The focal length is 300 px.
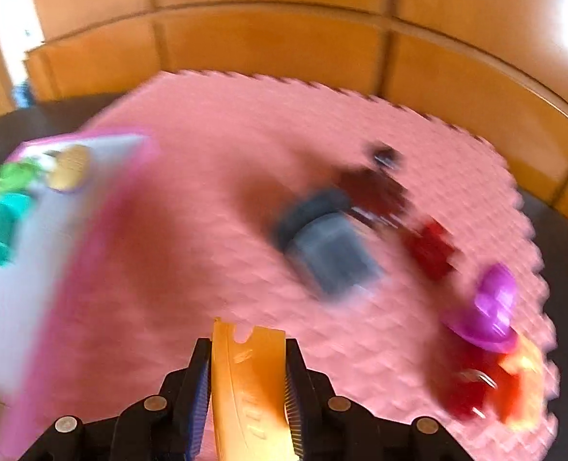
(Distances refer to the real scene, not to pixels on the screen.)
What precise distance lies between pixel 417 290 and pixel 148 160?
0.267m

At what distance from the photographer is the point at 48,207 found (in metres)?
0.225

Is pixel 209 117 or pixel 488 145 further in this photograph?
pixel 488 145

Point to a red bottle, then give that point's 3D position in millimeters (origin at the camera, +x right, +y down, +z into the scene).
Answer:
(490, 303), at (128, 39, 147)

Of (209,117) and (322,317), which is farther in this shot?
(209,117)

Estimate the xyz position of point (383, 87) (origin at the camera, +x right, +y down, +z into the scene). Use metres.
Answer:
(0.160, -0.226, 0.410)

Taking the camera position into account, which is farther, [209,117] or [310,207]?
[209,117]

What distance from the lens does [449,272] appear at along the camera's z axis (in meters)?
0.194

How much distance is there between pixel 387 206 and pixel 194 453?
19.2 centimetres

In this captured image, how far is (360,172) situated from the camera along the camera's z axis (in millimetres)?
224

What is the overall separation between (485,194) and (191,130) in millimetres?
350

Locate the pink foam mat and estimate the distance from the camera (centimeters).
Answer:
(204, 201), 24.4 centimeters

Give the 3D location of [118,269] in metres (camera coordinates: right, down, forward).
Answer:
(-0.120, 0.026, 0.192)

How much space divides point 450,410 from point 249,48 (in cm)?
52.2

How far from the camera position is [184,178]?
0.262m

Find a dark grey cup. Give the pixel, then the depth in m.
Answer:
(330, 245), 0.166 m

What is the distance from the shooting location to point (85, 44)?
0.455 m

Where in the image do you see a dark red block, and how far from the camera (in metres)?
(429, 245), 0.200 metres

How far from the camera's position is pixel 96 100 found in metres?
0.504

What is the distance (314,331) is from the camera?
6.91 inches

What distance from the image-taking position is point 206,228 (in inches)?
8.83
